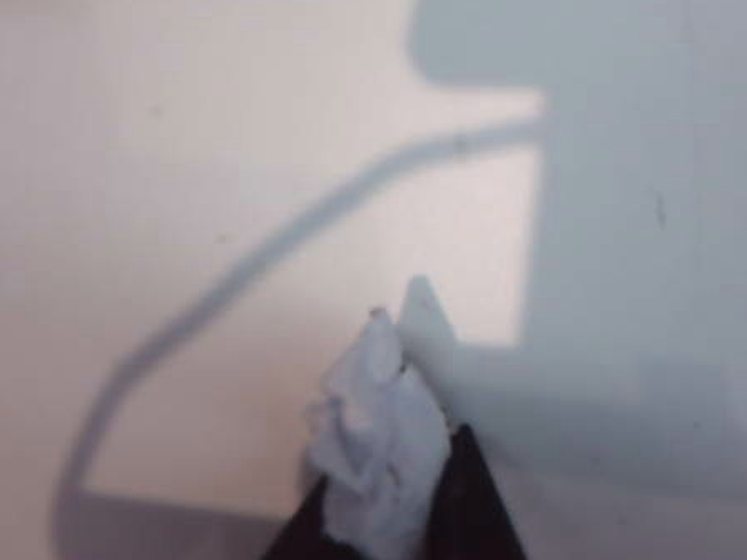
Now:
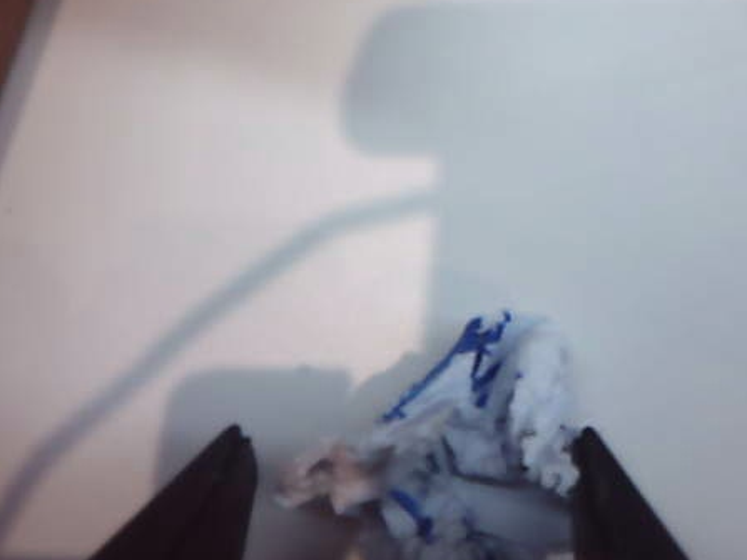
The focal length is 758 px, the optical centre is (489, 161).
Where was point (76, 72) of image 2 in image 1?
out of view
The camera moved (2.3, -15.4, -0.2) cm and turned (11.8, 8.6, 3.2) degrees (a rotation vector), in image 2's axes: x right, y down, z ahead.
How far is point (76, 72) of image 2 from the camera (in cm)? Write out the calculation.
In image 1: out of view, so can't triangulate
Estimated depth ≈ 13.4 cm
